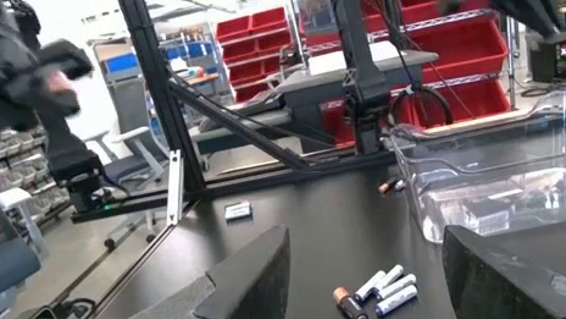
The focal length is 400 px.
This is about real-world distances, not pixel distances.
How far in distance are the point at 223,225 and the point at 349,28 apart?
386mm

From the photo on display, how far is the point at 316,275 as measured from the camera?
424mm

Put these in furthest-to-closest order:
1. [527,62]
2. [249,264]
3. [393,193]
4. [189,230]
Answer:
[527,62] > [189,230] > [393,193] > [249,264]

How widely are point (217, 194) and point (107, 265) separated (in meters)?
0.233

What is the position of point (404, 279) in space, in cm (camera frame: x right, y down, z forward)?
(11.4, 11.3, 35.7)

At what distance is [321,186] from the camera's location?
2.191ft

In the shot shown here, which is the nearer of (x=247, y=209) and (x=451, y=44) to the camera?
(x=247, y=209)

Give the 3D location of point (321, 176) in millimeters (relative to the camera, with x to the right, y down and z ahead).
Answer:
(71, 31, 713)

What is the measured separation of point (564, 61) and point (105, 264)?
3.986 m

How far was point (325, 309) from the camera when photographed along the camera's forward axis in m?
0.367

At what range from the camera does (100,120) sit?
2767 mm

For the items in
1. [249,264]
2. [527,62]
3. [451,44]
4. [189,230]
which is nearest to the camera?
[249,264]

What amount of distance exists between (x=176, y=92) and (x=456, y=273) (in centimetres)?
71.0

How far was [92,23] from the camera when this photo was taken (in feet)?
13.289

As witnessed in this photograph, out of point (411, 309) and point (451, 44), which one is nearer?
point (411, 309)

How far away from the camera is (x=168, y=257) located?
1.869 feet

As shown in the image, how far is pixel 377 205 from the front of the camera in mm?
540

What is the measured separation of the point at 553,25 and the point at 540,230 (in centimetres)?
21.2

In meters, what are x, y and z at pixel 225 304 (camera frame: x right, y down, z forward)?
(-0.009, 0.023, 0.063)

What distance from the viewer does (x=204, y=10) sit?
3.973 m

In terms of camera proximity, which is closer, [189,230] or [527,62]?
[189,230]

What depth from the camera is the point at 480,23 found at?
1339 mm

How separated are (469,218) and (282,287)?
0.400 meters
